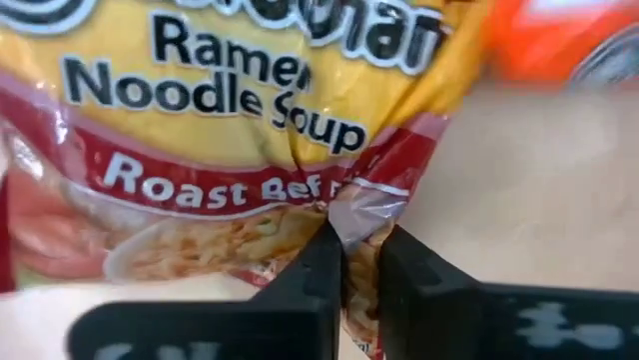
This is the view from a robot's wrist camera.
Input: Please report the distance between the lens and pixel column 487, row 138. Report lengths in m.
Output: Approximately 0.098m.
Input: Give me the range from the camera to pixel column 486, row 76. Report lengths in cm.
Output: The camera is 9.3cm from pixel column 486, row 76.
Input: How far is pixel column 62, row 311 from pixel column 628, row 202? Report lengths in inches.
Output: It's about 8.2in.
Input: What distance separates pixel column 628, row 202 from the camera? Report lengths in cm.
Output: About 9.8cm.
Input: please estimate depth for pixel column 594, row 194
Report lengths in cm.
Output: That's 9.8cm.
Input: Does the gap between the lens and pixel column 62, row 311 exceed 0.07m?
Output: yes
